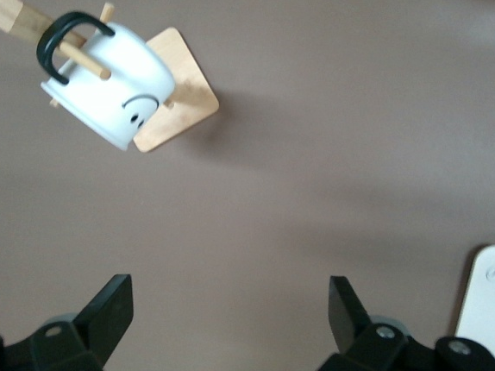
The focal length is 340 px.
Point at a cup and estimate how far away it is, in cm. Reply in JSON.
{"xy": [115, 105], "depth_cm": 28.8}
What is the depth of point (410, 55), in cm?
54.5
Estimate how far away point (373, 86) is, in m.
0.552
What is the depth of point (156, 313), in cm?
59.7
